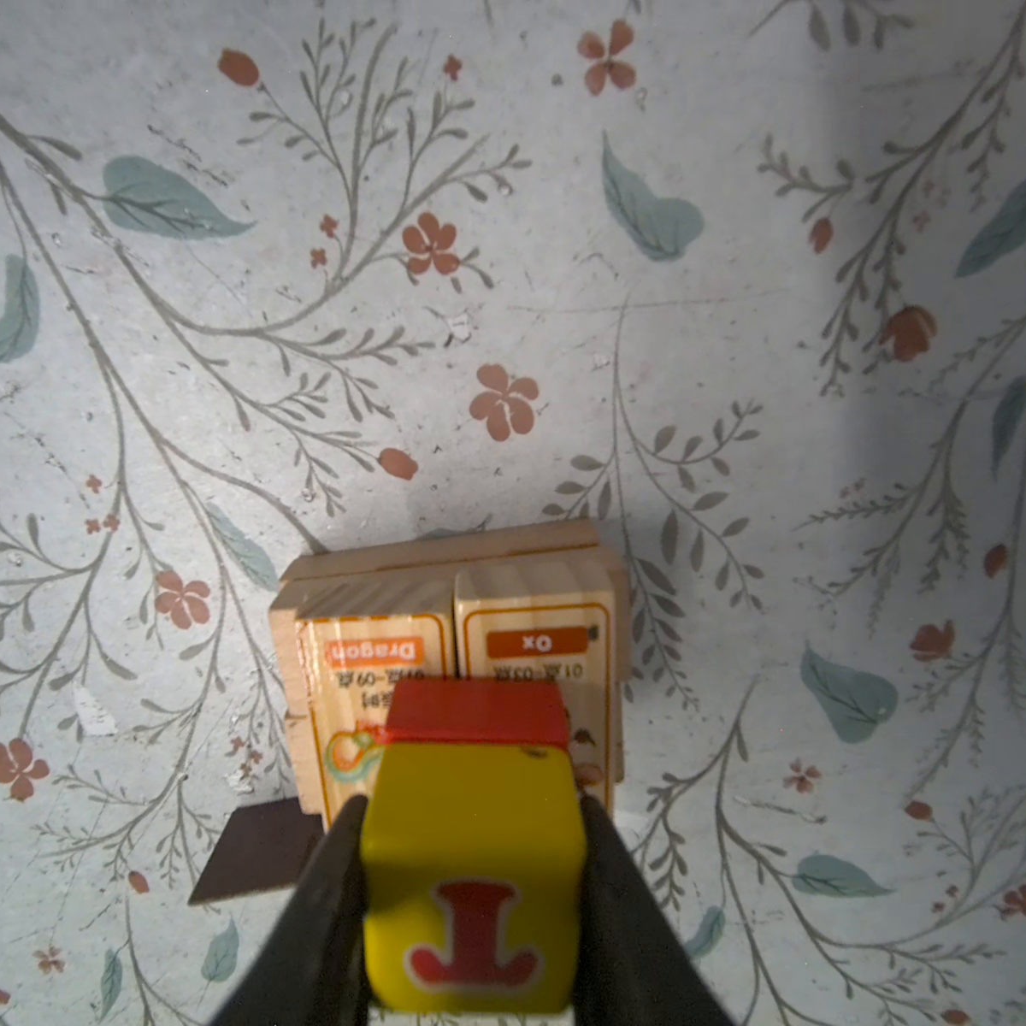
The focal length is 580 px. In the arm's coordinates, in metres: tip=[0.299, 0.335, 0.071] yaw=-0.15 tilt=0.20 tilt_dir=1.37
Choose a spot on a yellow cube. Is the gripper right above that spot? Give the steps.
Yellow cube: pixel (473, 831)
Going straight down, the gripper lands at: (468, 830)
Gap right in the image ≈ 0.001 m
Gap up in the image ≈ 0.014 m
Image right, in the arm's axes = (cos(yaw), sin(yaw)) = (cos(-0.15), sin(-0.15)) = (0.989, -0.149)
Image up, in the arm's axes = (-sin(yaw), cos(yaw)) = (0.149, 0.989)
Move = gap right × image right + gap up × image up = 0.001 × (0.989, -0.149) + 0.014 × (0.149, 0.989) = (0.003, 0.014) m
Goal = tip + move = (0.299, 0.335) + (0.003, 0.014) = (0.302, 0.349) m
Distance to move = √(0.003² + 0.014²) = 0.014 m
Lined up (within 0.02 m)? 0.014 < 0.02, so yes
